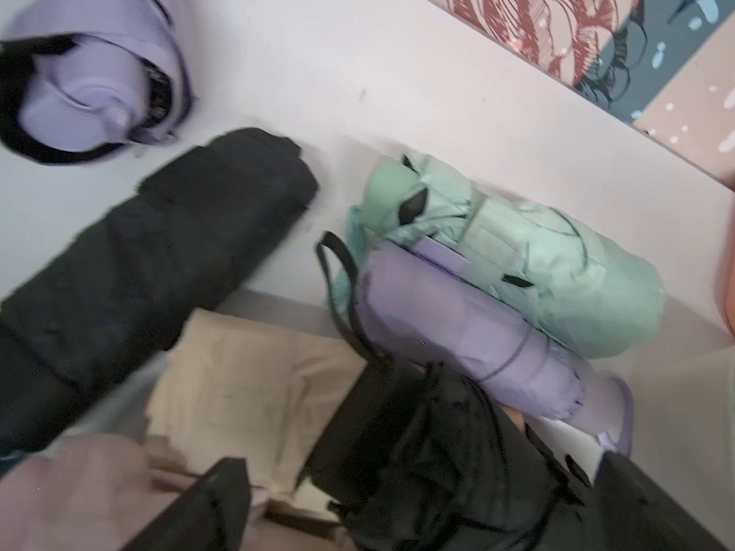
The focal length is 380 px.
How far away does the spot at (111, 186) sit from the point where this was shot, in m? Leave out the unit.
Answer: 0.224
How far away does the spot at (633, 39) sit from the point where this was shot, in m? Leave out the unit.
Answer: 0.358
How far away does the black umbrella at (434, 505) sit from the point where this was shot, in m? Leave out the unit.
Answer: 0.127
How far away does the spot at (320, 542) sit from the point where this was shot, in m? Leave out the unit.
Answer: 0.161
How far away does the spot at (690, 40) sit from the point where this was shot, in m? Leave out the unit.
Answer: 0.341
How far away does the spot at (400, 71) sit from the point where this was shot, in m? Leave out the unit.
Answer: 0.312
